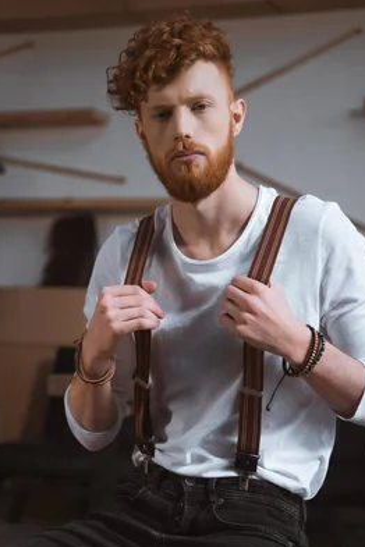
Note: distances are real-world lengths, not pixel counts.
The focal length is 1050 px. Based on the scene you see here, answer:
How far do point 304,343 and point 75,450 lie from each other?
3.09 metres

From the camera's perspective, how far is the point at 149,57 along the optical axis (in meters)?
1.66

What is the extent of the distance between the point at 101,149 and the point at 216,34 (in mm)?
3937

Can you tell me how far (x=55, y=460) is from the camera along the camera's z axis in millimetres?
4320

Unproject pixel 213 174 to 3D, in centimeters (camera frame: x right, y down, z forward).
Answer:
(5, -15, 165)

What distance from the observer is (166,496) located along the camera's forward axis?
158 cm

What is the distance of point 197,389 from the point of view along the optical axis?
163 cm

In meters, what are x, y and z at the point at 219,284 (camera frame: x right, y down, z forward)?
(0.06, 0.02, 1.65)

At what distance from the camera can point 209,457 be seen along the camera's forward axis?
1.57 m

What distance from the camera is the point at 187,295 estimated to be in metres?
1.68

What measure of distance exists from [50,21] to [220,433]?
14.2 ft

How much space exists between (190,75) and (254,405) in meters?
0.52

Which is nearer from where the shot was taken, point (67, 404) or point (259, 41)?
point (67, 404)

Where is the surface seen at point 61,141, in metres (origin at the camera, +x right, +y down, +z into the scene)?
(-0.65, -0.71, 5.70)

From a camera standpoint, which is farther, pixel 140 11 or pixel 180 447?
pixel 140 11

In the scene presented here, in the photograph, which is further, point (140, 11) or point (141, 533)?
point (140, 11)

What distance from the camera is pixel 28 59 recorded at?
5.75 meters

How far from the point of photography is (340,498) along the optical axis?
3.84 metres

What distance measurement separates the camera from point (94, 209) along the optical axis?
5.57 meters

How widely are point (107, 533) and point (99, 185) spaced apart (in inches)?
162

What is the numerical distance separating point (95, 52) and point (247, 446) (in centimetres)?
439
